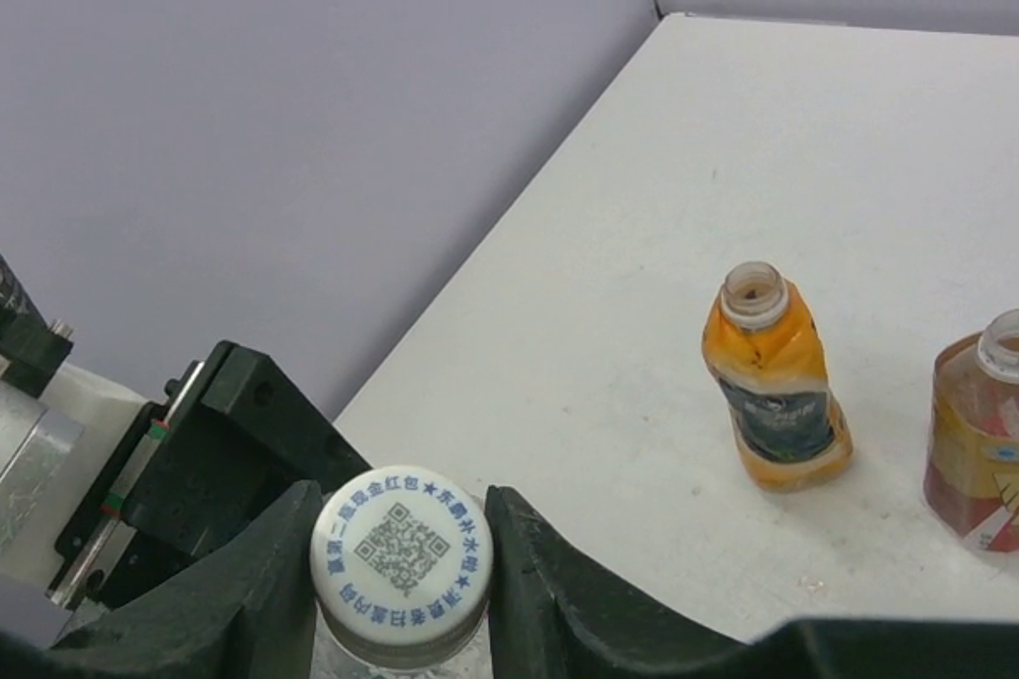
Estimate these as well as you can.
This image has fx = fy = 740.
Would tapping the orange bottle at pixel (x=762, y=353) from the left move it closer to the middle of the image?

no

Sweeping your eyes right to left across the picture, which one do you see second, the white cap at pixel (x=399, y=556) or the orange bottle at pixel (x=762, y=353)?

the white cap

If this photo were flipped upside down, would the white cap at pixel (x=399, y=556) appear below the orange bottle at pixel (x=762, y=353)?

no

